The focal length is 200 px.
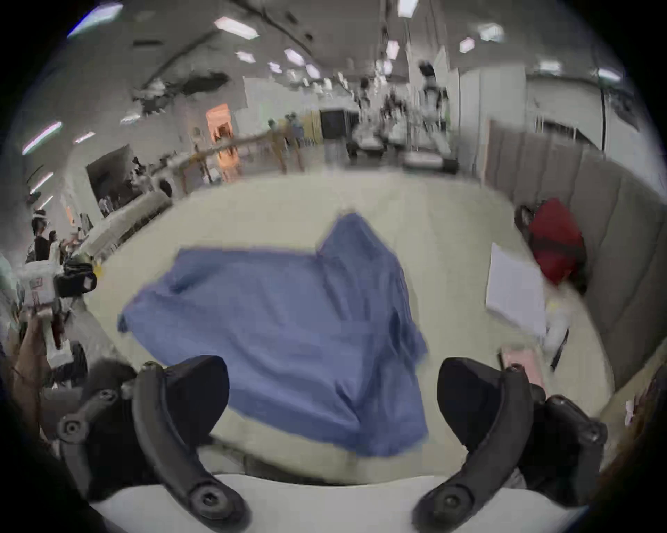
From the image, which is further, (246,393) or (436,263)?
(436,263)

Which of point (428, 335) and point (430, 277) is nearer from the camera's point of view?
point (428, 335)

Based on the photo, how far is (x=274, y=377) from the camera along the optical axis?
23.0cm

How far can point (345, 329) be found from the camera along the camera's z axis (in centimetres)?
28.0

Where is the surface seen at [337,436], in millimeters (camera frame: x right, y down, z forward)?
(5, 196, 173)

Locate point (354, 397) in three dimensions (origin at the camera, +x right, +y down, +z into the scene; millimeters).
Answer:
(25, 157, 202)

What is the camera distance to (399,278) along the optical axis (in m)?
0.331

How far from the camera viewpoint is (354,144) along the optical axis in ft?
10.500

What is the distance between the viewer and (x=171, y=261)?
48.5 centimetres

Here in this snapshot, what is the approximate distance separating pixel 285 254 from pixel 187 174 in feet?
9.715

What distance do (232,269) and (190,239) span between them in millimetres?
341

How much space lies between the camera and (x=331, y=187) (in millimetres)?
794

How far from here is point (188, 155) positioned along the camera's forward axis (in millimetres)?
1959

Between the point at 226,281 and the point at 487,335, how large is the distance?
1.653 feet

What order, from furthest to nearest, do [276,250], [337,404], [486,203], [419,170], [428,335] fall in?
[419,170]
[486,203]
[276,250]
[428,335]
[337,404]

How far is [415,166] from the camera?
201.5 cm

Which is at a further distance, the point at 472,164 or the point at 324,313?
the point at 472,164

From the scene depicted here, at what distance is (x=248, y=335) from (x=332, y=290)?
160 millimetres

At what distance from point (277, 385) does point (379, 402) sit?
0.130 meters

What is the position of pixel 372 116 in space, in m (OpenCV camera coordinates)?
(0.704, -2.701, 2.814)

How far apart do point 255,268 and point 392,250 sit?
0.302 m

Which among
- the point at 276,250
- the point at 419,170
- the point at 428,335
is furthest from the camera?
the point at 419,170

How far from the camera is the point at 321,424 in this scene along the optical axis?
18.3cm
